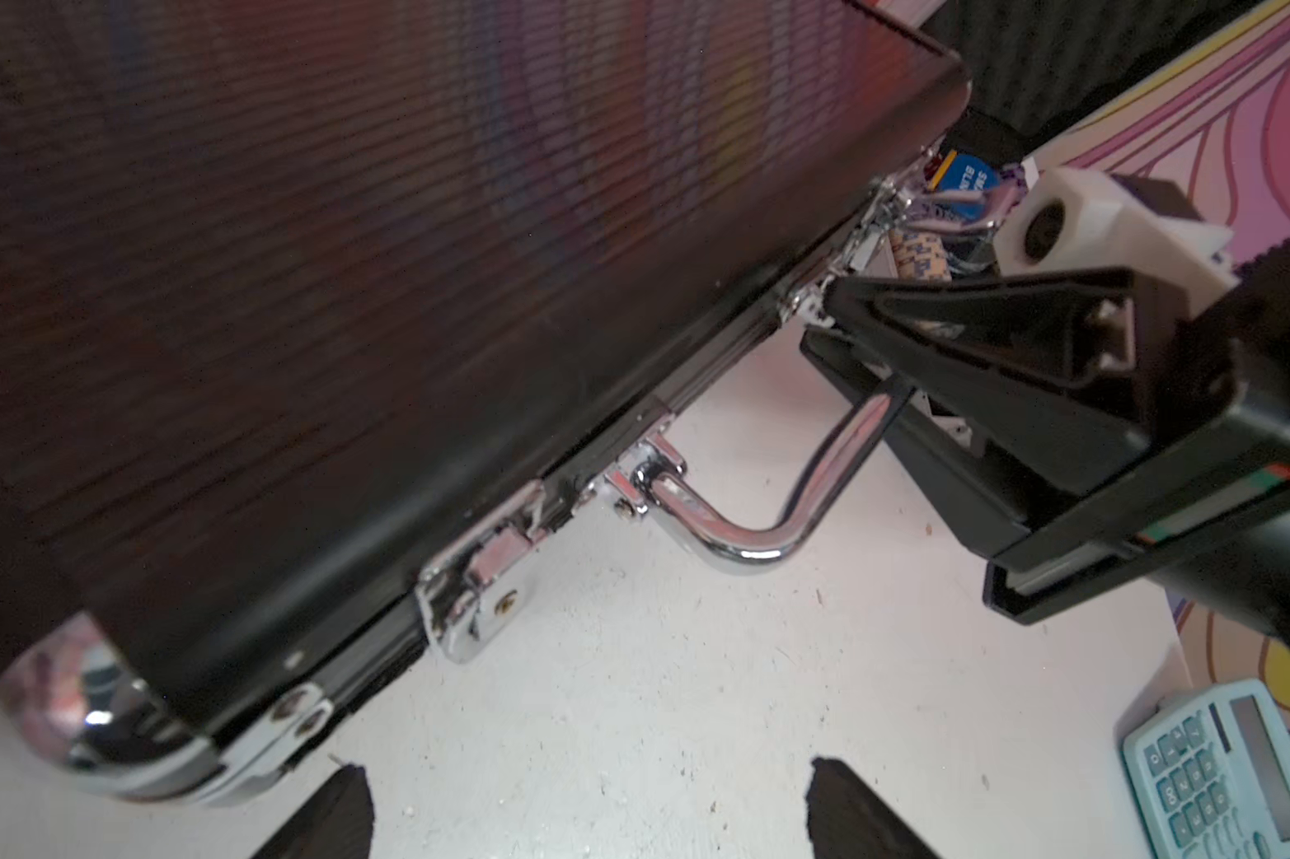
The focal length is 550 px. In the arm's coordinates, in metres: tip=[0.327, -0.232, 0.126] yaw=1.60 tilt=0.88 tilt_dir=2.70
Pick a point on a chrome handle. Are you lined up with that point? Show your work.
Chrome handle: at (646, 475)
Where the gripper would land, going straight down: (421, 733)
Error right in the image ≈ 0.020 m
Error up in the image ≈ 0.058 m
Image right, in the arm's axes = (cos(yaw), sin(yaw)) = (cos(1.60), sin(1.60)) = (-0.029, 1.000)
Image up, in the arm's axes = (-sin(yaw), cos(yaw)) = (-1.000, -0.029)
Move = error right × image right + error up × image up = 0.020 × (-0.029, 1.000) + 0.058 × (-1.000, -0.029) = (-0.059, 0.018) m
Goal = tip + move = (0.327, -0.232) + (-0.059, 0.018) = (0.268, -0.214) m
Distance to move = √((-0.059)² + 0.018²) = 0.062 m
Lined up (within 0.02 m)? 0.062 ≥ 0.02, so no
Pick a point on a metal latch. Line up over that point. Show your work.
Metal latch: at (476, 581)
Where the gripper would land, going straight down: (421, 733)
Error right in the image ≈ -0.020 m (measured in the arm's xy plane; from this camera angle, the point appears right of the landing spot)
Error up in the image ≈ 0.034 m
Image right, in the arm's axes = (cos(yaw), sin(yaw)) = (cos(1.60), sin(1.60)) = (-0.029, 1.000)
Image up, in the arm's axes = (-sin(yaw), cos(yaw)) = (-1.000, -0.029)
Move = error right × image right + error up × image up = -0.020 × (-0.029, 1.000) + 0.034 × (-1.000, -0.029) = (-0.033, -0.021) m
Goal = tip + move = (0.327, -0.232) + (-0.033, -0.021) = (0.294, -0.253) m
Distance to move = √((-0.033)² + (-0.021)²) = 0.039 m
Already lined up (within 0.02 m)? 0.039 ≥ 0.02, so no
